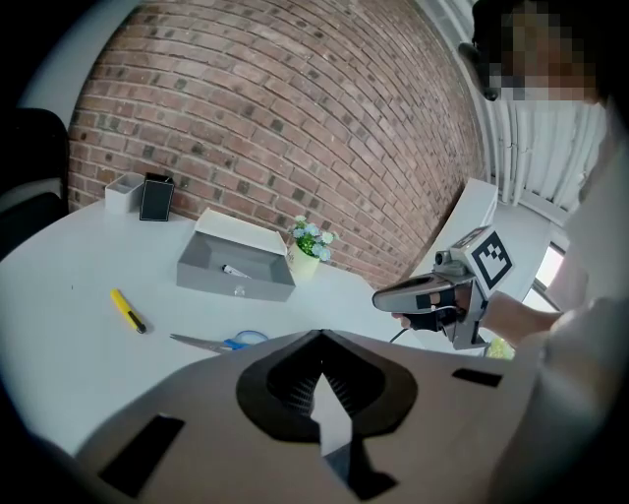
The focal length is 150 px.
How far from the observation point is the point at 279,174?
478mm

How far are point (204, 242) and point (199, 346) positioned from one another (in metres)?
0.244

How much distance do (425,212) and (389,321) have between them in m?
0.818

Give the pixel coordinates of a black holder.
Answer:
[155,197]

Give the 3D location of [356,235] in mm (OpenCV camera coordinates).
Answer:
(206, -97, 757)

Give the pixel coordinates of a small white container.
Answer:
(123,193)

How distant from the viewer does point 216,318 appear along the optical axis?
0.215 metres

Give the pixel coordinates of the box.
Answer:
[236,267]

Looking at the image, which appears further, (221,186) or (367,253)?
(367,253)

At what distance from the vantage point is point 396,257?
1.013 meters

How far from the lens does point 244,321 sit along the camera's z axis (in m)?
0.243

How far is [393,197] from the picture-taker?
28.35 inches

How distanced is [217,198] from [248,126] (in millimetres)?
257

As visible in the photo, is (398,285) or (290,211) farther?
(290,211)

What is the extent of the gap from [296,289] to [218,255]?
23.1cm

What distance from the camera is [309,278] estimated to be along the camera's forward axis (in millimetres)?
524

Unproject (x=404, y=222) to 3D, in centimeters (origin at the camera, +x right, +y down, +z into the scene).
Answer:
(55.9, -20.1, 85.6)

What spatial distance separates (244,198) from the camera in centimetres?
47.4

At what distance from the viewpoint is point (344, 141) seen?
1.607 feet

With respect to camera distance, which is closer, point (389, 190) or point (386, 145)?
point (386, 145)
